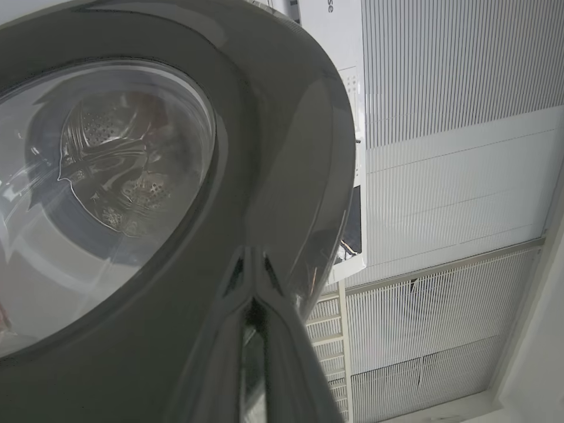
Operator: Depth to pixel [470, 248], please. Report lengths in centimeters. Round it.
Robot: 167 cm
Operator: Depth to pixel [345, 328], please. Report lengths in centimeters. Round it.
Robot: 169 cm
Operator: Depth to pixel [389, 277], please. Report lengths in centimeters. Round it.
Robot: 166 cm
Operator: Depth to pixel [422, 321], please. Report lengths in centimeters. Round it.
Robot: 185 cm
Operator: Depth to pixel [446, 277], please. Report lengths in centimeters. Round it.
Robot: 174 cm
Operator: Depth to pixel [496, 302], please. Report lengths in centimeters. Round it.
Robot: 190 cm
